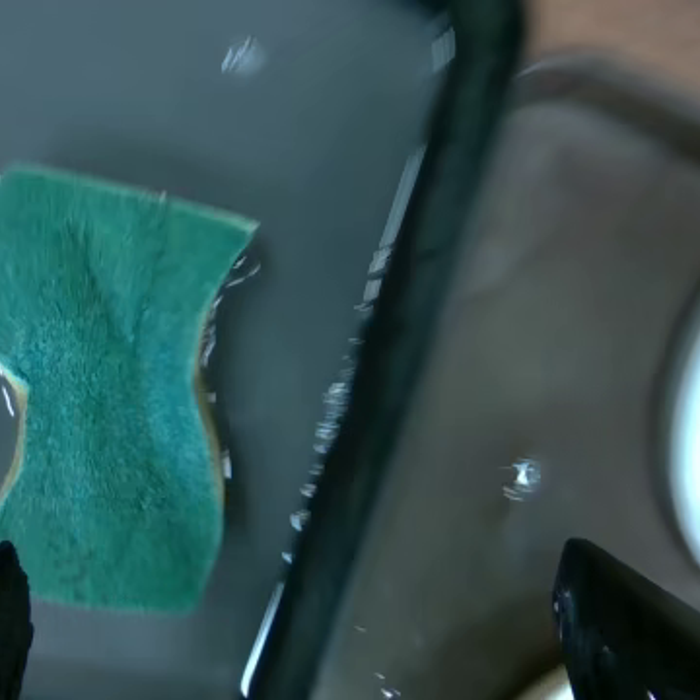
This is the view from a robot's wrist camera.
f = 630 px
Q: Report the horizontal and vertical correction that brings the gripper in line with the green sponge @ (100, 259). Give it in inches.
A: left: 2.0 in; up: 0.8 in
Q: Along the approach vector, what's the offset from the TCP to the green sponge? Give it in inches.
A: 3.6 in
